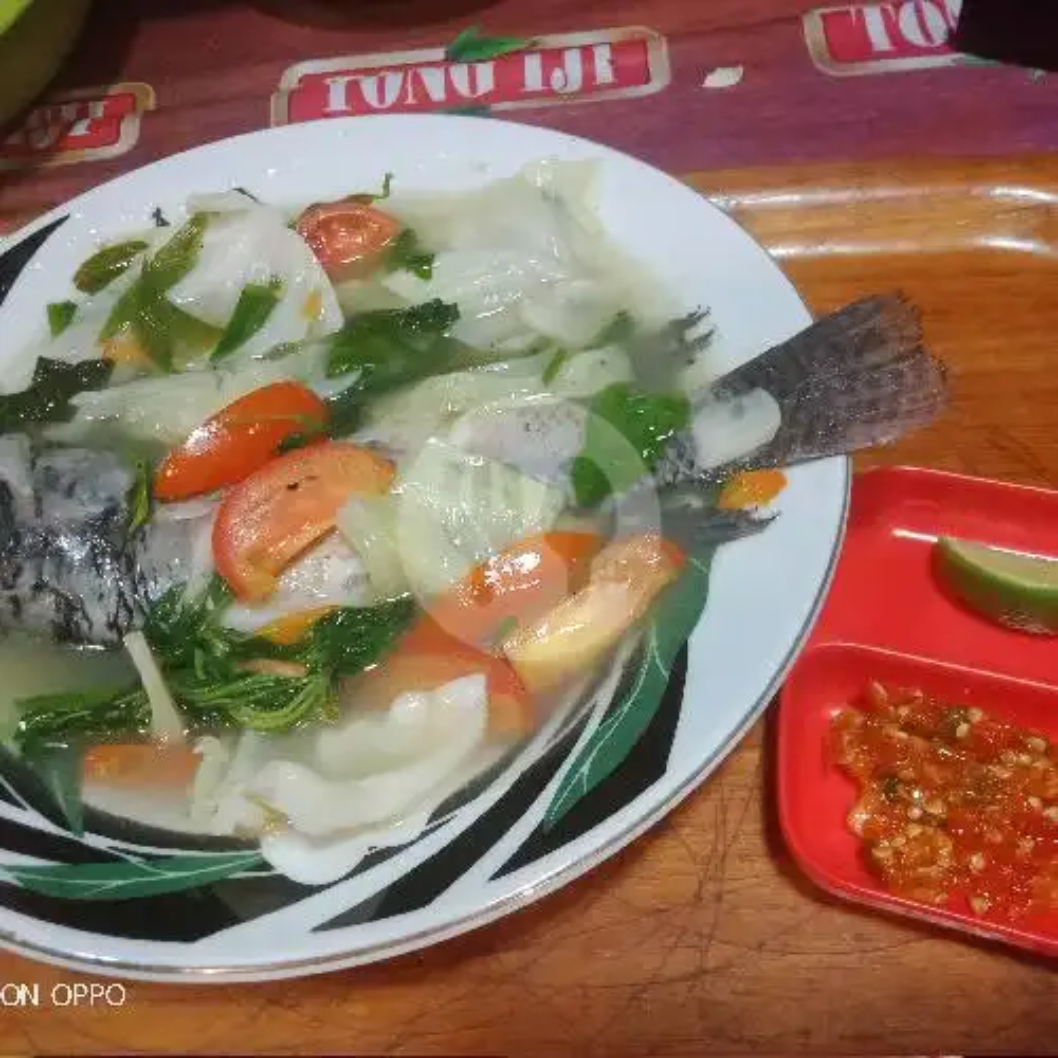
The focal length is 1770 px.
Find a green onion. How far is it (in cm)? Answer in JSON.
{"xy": [176, 254], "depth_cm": 52.4}
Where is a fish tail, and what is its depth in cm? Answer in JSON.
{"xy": [845, 381], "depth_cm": 46.3}
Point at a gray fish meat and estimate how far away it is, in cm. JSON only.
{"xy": [758, 405], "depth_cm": 46.2}
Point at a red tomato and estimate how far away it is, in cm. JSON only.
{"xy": [515, 585], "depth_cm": 45.3}
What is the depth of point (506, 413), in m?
0.48
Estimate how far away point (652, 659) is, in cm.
43.5
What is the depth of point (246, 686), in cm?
45.3
